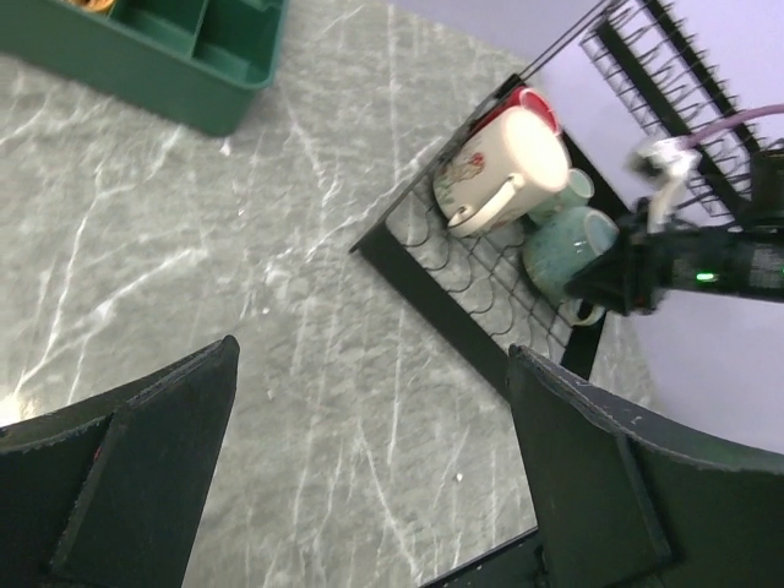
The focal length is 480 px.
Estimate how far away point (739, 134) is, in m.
0.591
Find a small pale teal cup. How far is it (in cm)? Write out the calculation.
Location: (578, 190)
Endpoints: (541, 224), (588, 177)
Apparent size = sqrt((588 - 541)^2 + (224 - 177)^2) = 66 px
Actual size ≈ 8.9 cm
Depth = focal length * actual size / apparent size = 480 * 8.9 / 66 = 64.7 cm
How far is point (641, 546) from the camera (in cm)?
7.0
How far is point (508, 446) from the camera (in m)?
0.515
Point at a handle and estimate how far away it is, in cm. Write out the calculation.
Location: (467, 221)
Endpoints: (451, 231), (524, 182)
Apparent size = sqrt((524 - 451)^2 + (231 - 182)^2) = 88 px
Actual size ≈ 8.6 cm
Depth = focal length * actual size / apparent size = 480 * 8.6 / 88 = 46.9 cm
